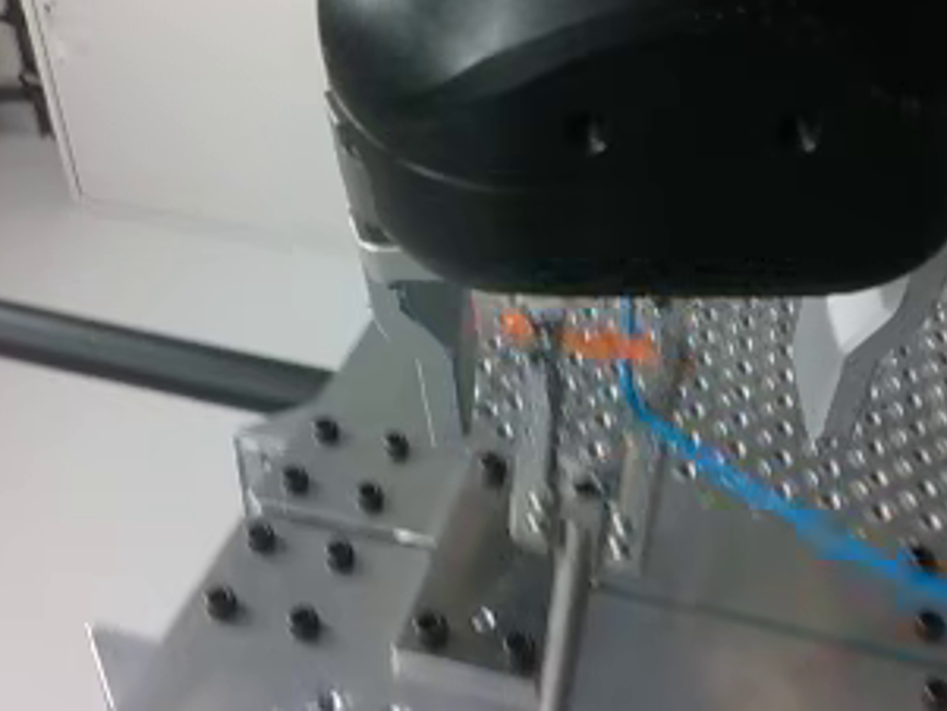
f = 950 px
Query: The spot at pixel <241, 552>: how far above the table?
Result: 0.0 cm
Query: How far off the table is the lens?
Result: 27.5 cm
